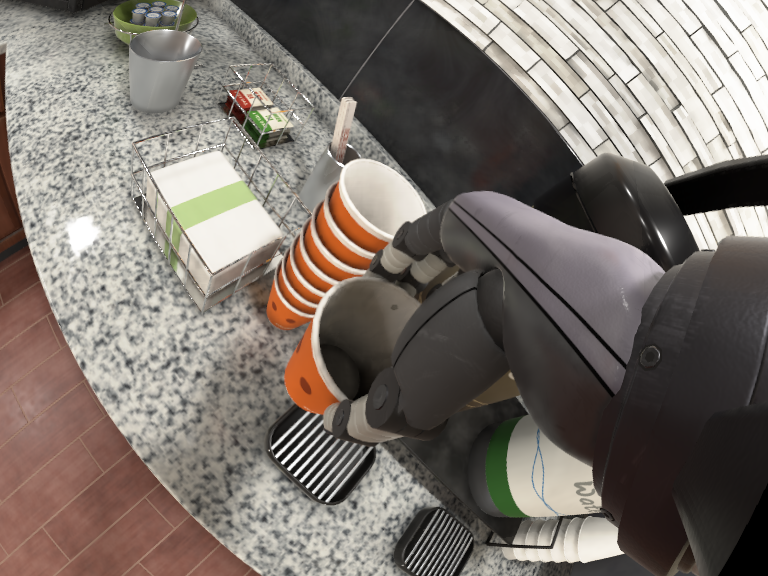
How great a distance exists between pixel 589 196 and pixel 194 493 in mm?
445

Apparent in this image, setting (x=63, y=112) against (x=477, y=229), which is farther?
(x=63, y=112)

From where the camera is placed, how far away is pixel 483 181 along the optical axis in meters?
0.573

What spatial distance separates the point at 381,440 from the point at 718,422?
0.366ft

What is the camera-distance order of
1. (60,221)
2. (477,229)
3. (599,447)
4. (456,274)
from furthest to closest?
(60,221), (456,274), (477,229), (599,447)

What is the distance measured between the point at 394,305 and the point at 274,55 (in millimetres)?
783

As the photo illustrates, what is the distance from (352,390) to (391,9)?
25.99 inches

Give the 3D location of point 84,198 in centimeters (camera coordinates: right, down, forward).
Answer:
(-40.8, -12.2, 30.8)

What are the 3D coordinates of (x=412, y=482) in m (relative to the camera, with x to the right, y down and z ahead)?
(0.041, 0.278, 0.417)

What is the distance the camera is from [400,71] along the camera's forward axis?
544 mm

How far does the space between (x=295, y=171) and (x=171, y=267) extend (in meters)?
0.292

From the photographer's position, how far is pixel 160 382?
0.975 feet

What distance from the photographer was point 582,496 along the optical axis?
0.272 m

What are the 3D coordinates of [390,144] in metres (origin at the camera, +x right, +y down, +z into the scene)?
(0.013, -0.296, 0.639)

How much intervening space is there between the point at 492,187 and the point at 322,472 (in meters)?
0.535

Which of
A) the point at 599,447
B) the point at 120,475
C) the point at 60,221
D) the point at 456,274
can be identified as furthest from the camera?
the point at 120,475

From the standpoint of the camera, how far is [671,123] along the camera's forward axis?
1.079 feet

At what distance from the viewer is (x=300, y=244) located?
291 millimetres

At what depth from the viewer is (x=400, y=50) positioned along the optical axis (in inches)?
20.47

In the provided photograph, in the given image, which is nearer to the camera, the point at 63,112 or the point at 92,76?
the point at 63,112

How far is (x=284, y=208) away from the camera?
506mm

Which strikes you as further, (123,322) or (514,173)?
(514,173)

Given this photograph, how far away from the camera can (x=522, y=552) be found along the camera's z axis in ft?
1.329
